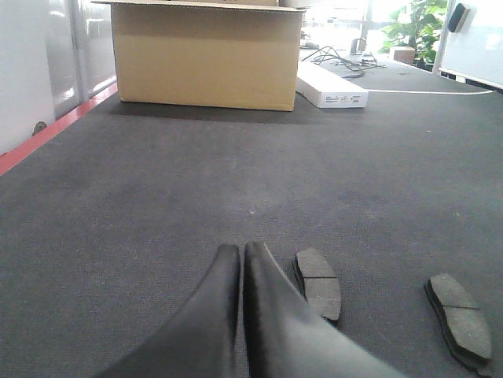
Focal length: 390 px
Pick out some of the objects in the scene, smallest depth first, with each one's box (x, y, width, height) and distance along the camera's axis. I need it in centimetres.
- gray brake pad: [425, 273, 67, 103], 32.4 cm
- gray brake pad: [293, 248, 48, 76], 36.9 cm
- brown cardboard box: [94, 0, 208, 110], 96.0 cm
- long white box: [296, 61, 73, 47], 109.7 cm
- whiteboard: [439, 0, 64, 88], 154.8 cm
- black whiteboard eraser: [448, 3, 22, 29], 161.3 cm

